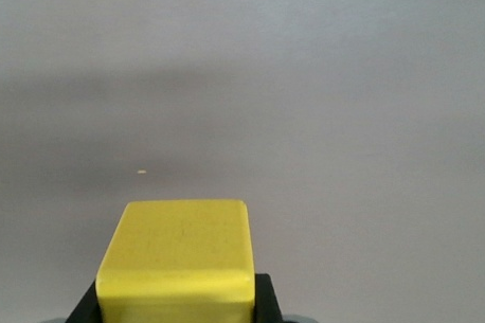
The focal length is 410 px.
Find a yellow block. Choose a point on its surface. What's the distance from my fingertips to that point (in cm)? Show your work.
Where the fingertips would meet: at (182, 293), depth ≈ 16.4 cm
Yellow block: at (175, 281), depth ≈ 12.1 cm
Ahead = object depth - fingertip depth = 12.1 - 16.4 = -4.3 cm
Right of the fingertips ≈ 0.1 cm
Down from the fingertips ≈ -1.9 cm
Straight-line distance = √(ahead² + right² + down²) = √((-4.3)² + 0.1² + (-1.9)²) = 4.7 cm
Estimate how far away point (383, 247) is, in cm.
48.4
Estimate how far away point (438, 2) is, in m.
0.410
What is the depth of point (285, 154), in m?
0.464
